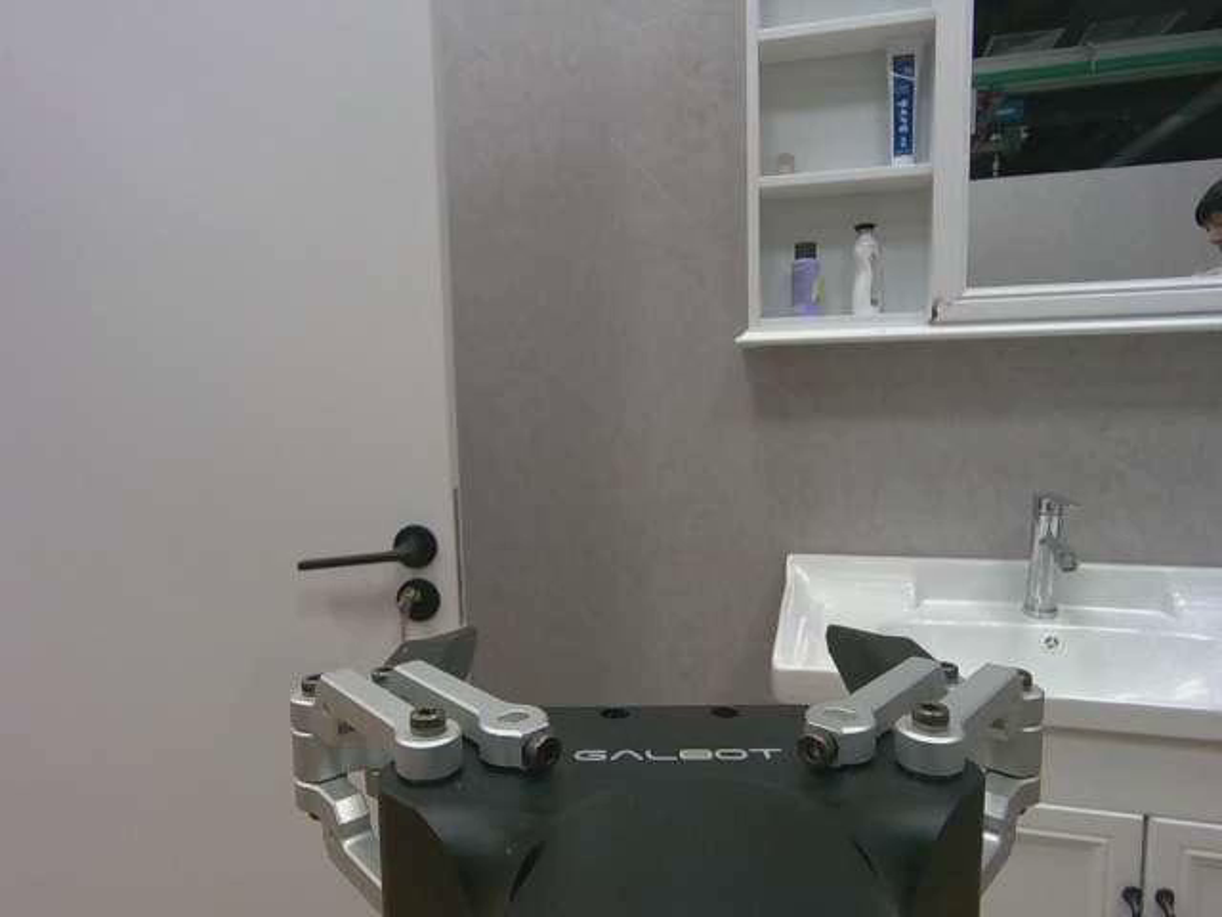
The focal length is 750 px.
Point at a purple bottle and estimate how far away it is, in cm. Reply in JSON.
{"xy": [808, 297], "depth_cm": 102.6}
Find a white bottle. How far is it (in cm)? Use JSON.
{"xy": [867, 256], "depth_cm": 100.4}
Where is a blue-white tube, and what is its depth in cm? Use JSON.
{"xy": [902, 56], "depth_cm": 99.0}
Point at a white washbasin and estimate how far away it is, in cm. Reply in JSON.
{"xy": [1127, 660], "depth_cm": 100.3}
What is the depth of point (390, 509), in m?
0.732
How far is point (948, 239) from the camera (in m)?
0.946
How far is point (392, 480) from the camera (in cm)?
72.8
